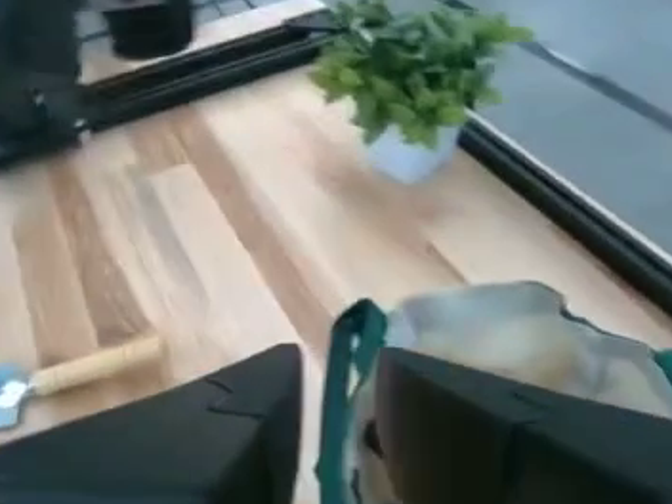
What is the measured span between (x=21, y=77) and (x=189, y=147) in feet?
1.24

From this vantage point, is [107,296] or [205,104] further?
[205,104]

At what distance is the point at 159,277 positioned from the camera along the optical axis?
0.48m

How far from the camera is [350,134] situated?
2.010ft

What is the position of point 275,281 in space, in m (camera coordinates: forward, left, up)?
(0.476, 0.047, -0.023)

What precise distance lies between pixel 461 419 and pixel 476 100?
41.7 cm

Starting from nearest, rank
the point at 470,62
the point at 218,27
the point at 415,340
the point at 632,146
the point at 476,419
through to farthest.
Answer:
the point at 476,419
the point at 415,340
the point at 470,62
the point at 218,27
the point at 632,146

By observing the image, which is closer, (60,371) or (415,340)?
(415,340)

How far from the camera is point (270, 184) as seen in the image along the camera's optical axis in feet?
1.85

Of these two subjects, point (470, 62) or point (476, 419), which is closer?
point (476, 419)

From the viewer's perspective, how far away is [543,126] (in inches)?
86.64

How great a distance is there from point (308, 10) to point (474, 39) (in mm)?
381

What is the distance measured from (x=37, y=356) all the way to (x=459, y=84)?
0.37 metres

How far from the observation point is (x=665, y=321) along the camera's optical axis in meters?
0.43

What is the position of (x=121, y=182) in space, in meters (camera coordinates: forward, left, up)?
(0.576, 0.204, 0.066)

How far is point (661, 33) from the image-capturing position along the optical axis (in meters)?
2.62

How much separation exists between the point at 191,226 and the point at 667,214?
5.633 ft

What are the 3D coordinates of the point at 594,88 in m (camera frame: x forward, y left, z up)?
(2.354, -0.934, 0.593)

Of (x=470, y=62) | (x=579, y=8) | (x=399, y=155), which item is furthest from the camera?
(x=579, y=8)

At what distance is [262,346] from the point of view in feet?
1.41

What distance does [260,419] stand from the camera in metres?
0.06

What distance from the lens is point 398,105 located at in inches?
17.91

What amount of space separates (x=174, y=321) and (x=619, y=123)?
2109mm
